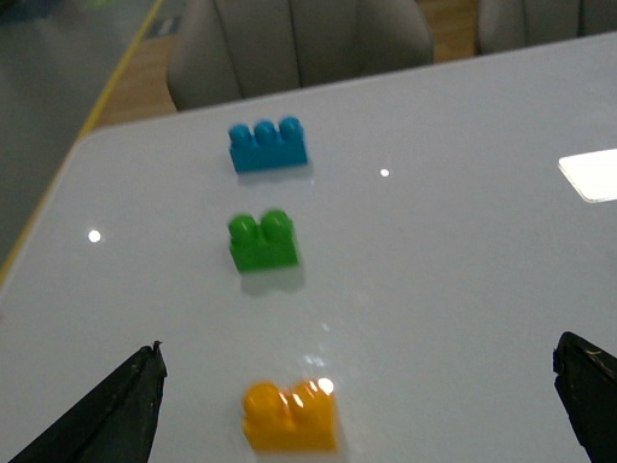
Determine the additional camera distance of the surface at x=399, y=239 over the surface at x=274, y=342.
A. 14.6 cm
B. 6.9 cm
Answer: B
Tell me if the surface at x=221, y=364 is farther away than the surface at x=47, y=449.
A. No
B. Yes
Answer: B
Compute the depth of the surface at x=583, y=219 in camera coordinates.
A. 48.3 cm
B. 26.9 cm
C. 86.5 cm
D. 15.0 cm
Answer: A
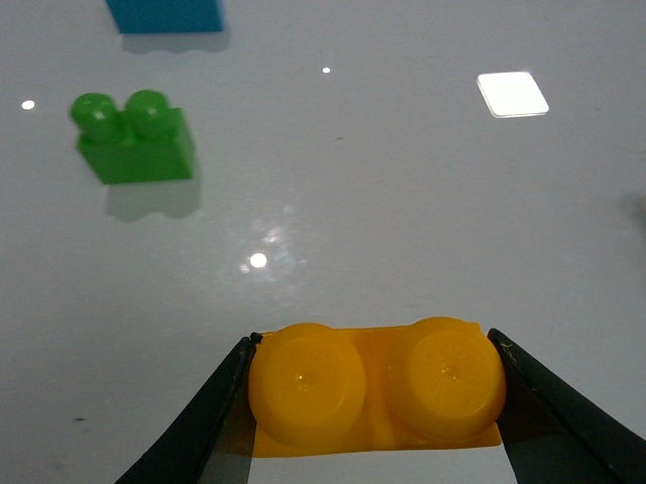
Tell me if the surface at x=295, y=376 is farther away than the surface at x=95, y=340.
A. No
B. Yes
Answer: A
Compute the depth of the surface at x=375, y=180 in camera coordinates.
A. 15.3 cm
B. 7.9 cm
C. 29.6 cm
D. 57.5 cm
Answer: C
